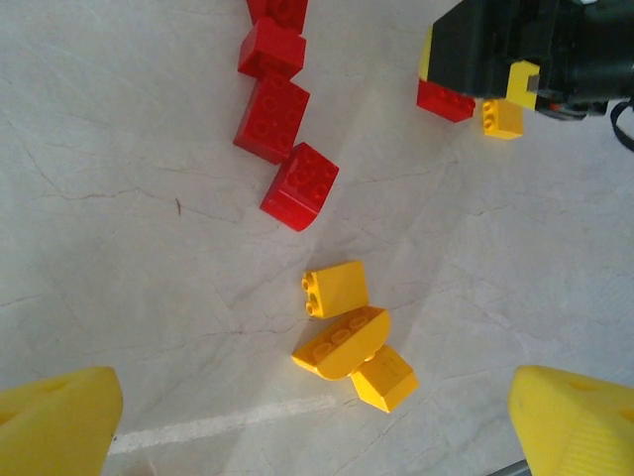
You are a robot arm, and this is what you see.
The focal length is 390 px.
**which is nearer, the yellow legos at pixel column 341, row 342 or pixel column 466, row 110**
It looks like the yellow legos at pixel column 341, row 342 is nearer.

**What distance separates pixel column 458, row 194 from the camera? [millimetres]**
Roughly 343 mm from the viewpoint.

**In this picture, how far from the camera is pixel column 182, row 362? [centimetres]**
The camera is 22.1 cm from pixel column 182, row 362.

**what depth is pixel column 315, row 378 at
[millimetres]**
Pixel column 315, row 378 sits about 263 mm away.

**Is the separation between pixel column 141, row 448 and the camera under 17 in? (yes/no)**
Yes

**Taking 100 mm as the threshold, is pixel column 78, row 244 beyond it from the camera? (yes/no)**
Yes

